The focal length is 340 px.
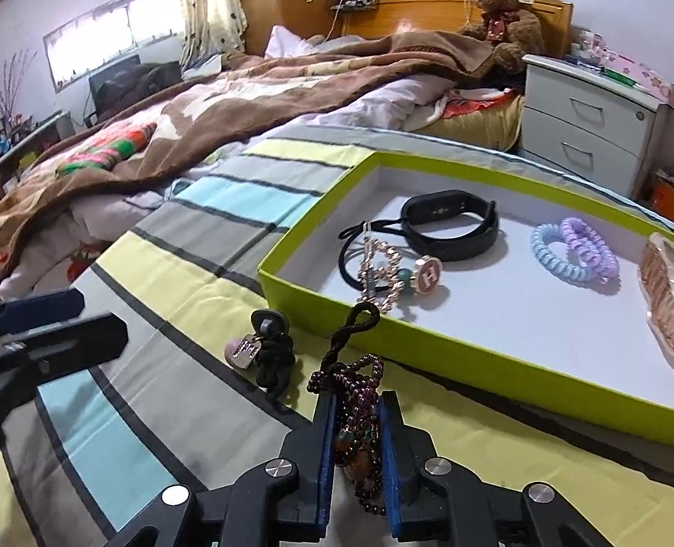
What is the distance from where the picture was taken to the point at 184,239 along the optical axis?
24.8cm

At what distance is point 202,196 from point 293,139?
0.14 m

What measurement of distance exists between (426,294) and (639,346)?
5.19 inches

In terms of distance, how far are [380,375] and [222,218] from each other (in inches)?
7.66

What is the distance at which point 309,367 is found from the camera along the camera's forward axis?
0.15m

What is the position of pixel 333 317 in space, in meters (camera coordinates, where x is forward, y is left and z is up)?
(0.142, 0.001, -0.018)

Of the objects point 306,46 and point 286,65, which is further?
point 306,46

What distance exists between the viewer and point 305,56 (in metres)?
1.23

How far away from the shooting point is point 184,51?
194.9cm

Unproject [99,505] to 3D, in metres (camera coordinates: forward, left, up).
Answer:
(0.102, 0.118, -0.105)

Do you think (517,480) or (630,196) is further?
(630,196)

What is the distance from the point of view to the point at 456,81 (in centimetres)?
81.9

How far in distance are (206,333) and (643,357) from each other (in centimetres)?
24.4

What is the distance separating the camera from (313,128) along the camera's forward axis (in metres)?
0.40

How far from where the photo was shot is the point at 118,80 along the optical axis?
65.31 inches

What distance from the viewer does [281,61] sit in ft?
4.16

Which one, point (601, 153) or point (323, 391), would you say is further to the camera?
point (601, 153)

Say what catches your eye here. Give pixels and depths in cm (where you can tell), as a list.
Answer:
- nightstand [591,109]: 61.1 cm
- green tray [520,383]: 11.2 cm
- dark bracelet [357,421]
